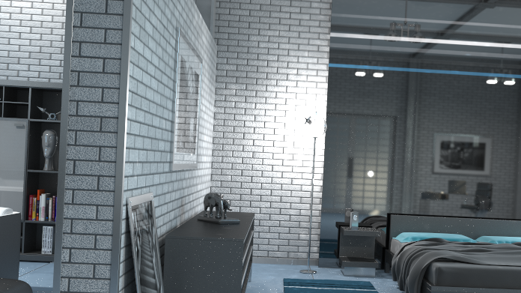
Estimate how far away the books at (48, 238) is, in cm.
717.3
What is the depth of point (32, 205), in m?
7.152
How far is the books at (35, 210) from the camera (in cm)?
717.0
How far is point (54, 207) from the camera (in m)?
7.171
